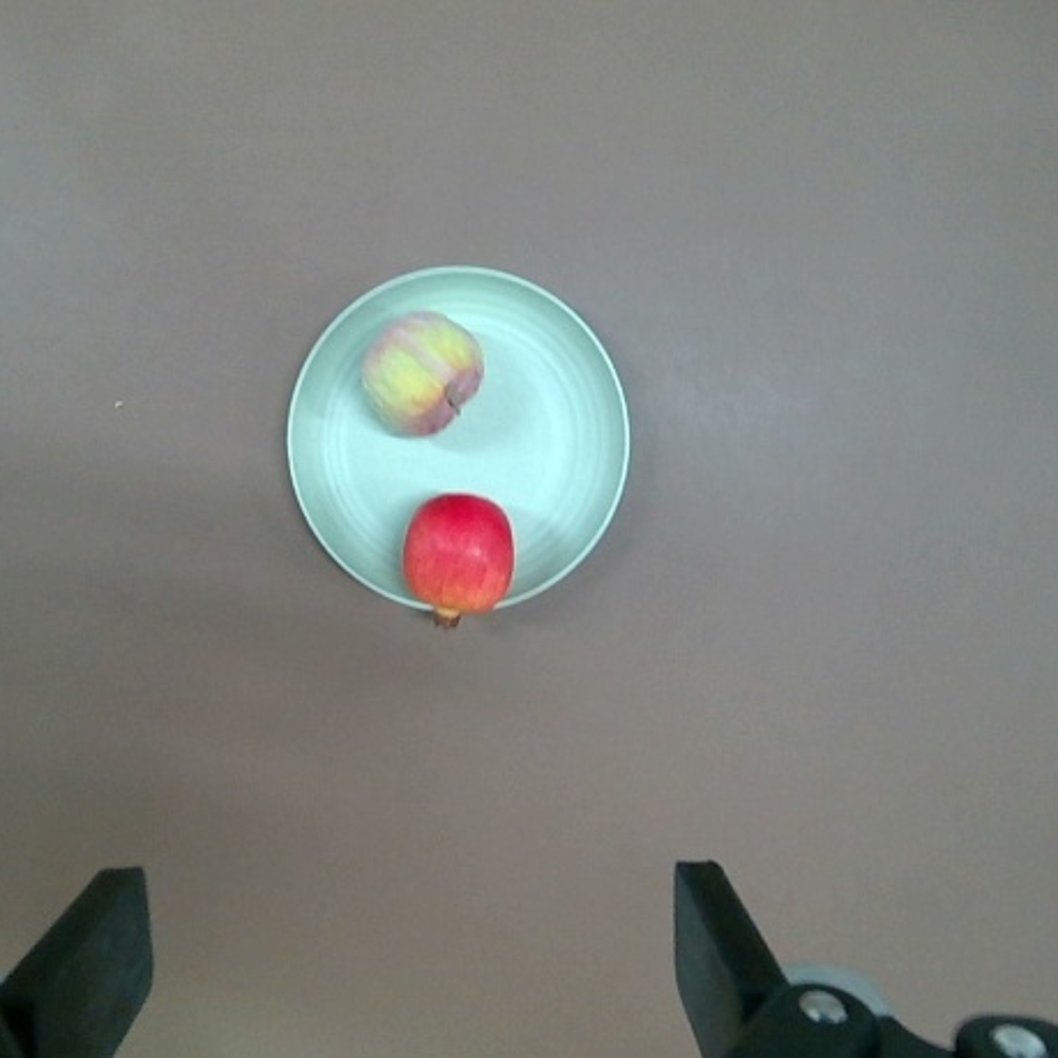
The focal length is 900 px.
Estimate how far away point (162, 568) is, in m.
0.629
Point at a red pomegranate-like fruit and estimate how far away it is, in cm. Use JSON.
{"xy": [459, 554], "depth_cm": 54.9}
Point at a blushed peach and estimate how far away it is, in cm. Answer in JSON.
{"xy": [422, 372], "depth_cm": 53.8}
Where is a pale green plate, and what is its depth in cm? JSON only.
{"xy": [577, 427], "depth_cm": 60.0}
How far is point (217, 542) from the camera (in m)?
0.626
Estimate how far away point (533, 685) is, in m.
0.630
